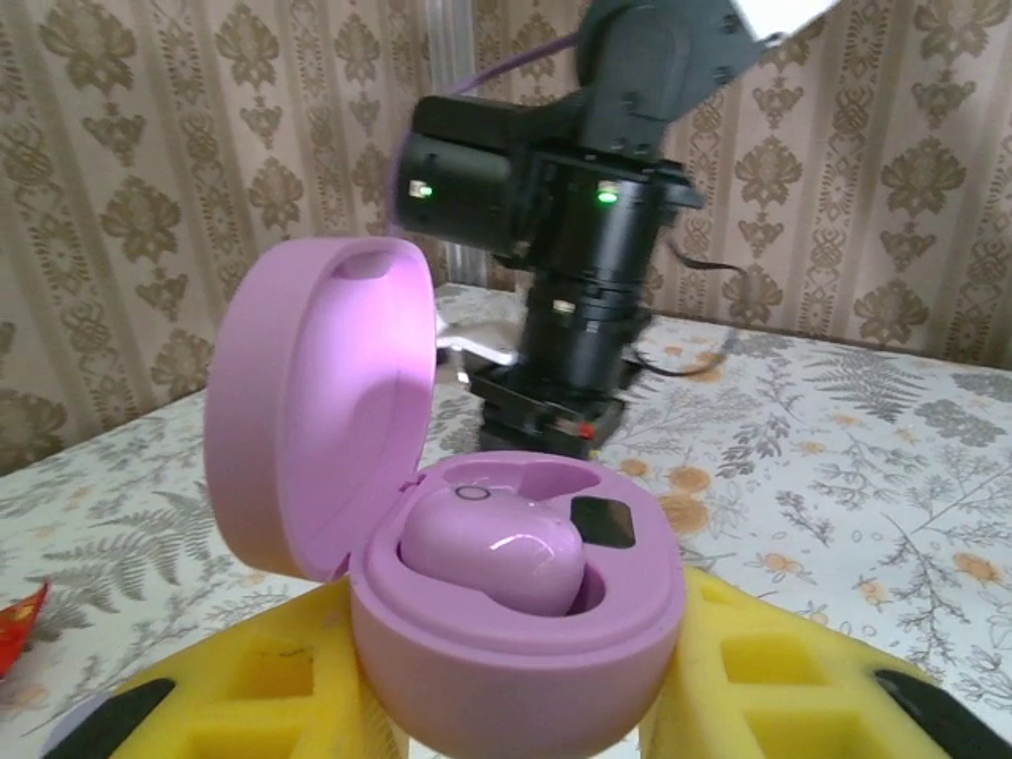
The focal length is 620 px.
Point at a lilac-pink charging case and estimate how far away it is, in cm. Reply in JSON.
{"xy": [321, 380], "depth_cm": 8.2}
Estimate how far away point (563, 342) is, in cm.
29.8
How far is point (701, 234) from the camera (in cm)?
71.4
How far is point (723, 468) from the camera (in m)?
0.435
